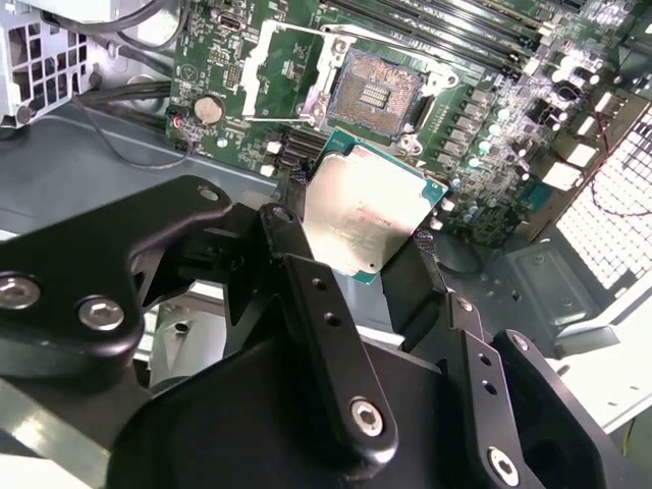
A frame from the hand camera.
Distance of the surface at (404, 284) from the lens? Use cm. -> 14.1 cm.
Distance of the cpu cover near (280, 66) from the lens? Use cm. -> 28.4 cm.
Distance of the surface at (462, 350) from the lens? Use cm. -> 9.3 cm.
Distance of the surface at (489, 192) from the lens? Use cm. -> 33.7 cm.
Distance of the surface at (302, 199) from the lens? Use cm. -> 13.2 cm.
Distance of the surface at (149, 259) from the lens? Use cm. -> 8.4 cm.
